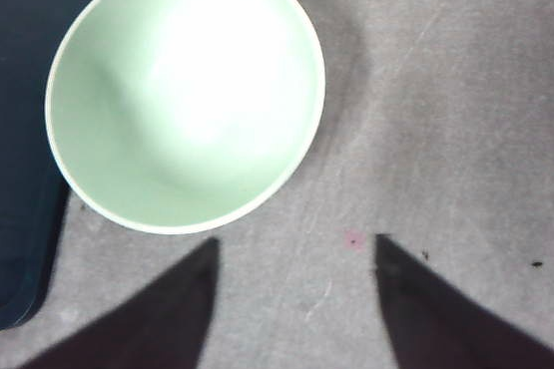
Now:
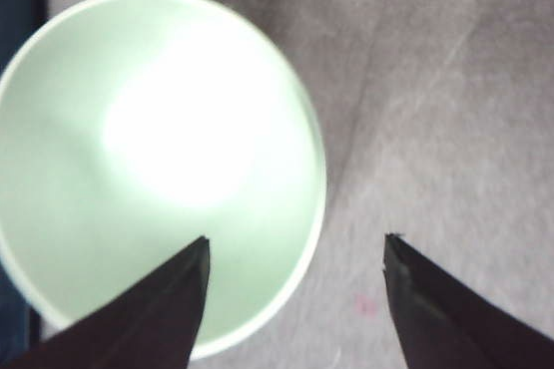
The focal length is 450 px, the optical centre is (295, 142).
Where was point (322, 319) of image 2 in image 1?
[316, 253]
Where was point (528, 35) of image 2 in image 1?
[477, 21]
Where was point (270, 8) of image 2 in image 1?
hidden
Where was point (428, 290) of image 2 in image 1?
on the gripper
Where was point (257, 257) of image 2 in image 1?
[263, 175]
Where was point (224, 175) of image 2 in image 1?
[238, 129]
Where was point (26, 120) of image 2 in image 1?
[91, 60]
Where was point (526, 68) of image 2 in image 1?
[477, 44]
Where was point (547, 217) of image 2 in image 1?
[503, 157]
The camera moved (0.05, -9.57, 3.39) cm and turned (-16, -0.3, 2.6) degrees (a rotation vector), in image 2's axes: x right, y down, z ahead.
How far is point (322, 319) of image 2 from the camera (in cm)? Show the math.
Same point in image 1: (316, 253)
Lens distortion: small
Without the rotation = (316, 253) rotated by (16, 0.3, -2.6) degrees = (320, 124)
Parallax in y = 124 - 319 = -195 px
Pixels from centre = 124 - 142 = -18 px
Depth = (focal length · move down - pixels from centre · move ahead) / parallax = (450 · (-9.57) - (-18) · 3.39) / (-195) = (-4306.5 - (-61.02)) / (-195) = -4245.48 / (-195) = 21.8 cm
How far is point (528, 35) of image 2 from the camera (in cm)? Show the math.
Same point in image 1: (477, 21)
Lens distortion: small
Without the rotation = (477, 21) rotated by (16, 0.3, -2.6) degrees = (494, -139)
Parallax in y = -139 - 35 = -174 px
Pixels from centre = -139 - 142 = -281 px
Depth = (focal length · move down - pixels from centre · move ahead) / parallax = (450 · (-9.57) - (-281) · 3.39) / (-174) = (-4306.5 - (-952.59)) / (-174) = -3353.91 / (-174) = 19.3 cm
